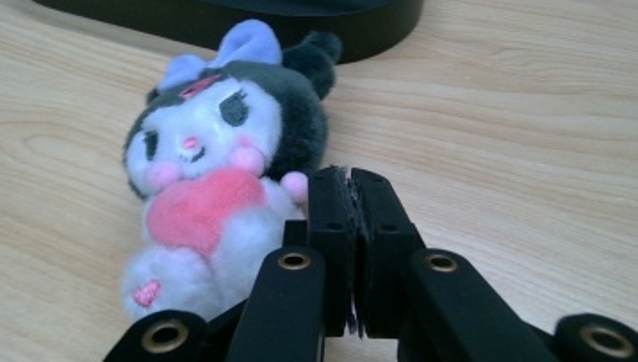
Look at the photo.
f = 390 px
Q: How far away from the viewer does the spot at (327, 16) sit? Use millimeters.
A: 189 millimeters
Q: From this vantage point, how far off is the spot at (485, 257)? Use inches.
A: 5.8 inches
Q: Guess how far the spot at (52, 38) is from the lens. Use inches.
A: 8.9 inches
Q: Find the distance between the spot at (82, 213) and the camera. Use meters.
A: 0.154 meters
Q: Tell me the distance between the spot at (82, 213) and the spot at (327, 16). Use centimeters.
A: 14.0 centimeters
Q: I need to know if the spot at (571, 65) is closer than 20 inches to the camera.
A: Yes
